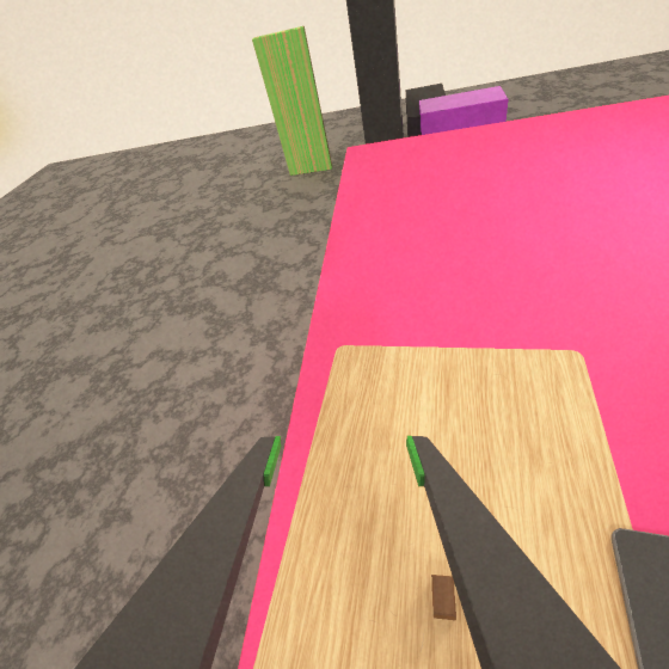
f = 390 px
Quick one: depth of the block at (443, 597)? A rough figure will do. 14 inches.
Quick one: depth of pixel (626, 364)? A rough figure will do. 20 inches.
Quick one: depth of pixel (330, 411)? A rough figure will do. 22 inches.
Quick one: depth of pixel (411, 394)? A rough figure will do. 21 inches.
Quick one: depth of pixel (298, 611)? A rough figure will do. 15 inches.
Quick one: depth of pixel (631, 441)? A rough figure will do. 17 inches.
